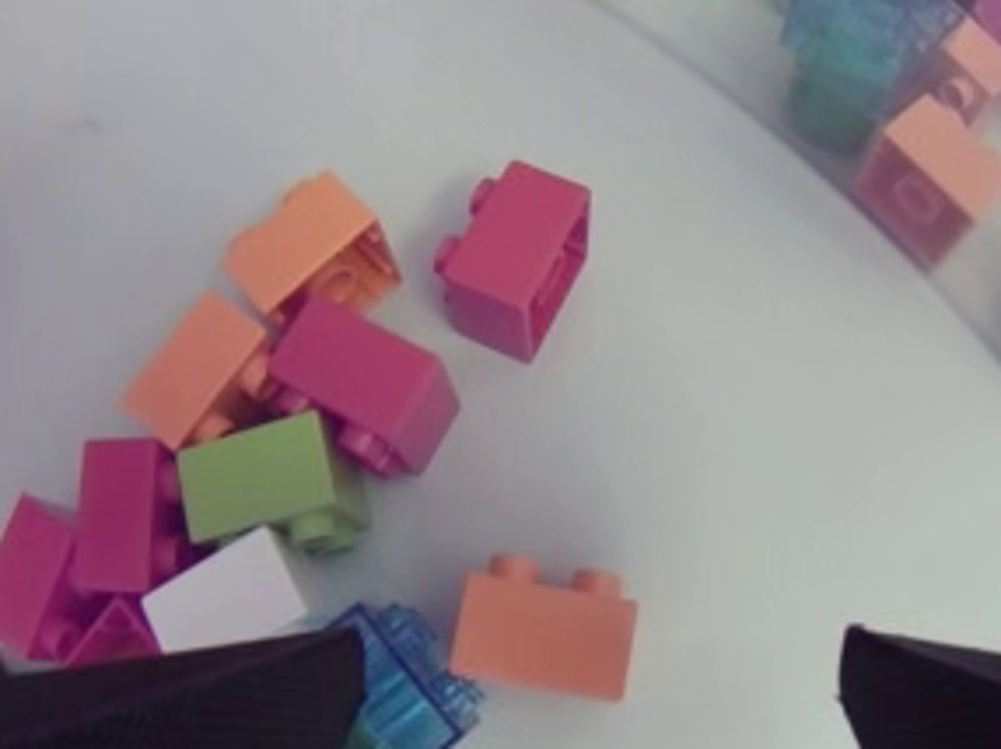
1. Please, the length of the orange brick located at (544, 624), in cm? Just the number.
3.1
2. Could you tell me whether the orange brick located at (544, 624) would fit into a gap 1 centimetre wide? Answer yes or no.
no
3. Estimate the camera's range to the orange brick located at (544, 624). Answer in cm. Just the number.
13.9
